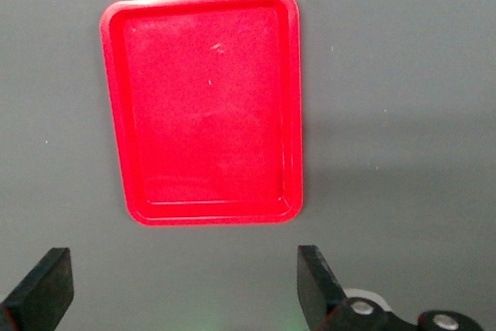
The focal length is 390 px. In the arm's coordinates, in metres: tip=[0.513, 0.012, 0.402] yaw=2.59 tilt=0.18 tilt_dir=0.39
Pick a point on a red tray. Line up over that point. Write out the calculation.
Red tray: pixel (200, 107)
Spot straight below the gripper: (232, 103)
Gap right in the image ≈ -0.047 m
Gap up in the image ≈ -0.006 m
Image right, in the arm's axes = (cos(yaw), sin(yaw)) = (cos(2.59), sin(2.59)) = (-0.852, 0.524)
Image up, in the arm's axes = (-sin(yaw), cos(yaw)) = (-0.524, -0.852)
Move = gap right × image right + gap up × image up = -0.047 × (-0.852, 0.524) + (-0.006) × (-0.524, -0.852) = (0.043, -0.020) m
New position = tip + move = (0.513, 0.012) + (0.043, -0.020) = (0.556, -0.008) m
Length of the move = √(0.043² + (-0.020)²) = 0.047 m
Already lined up (within 0.02 m)? 0.047 ≥ 0.02, so no
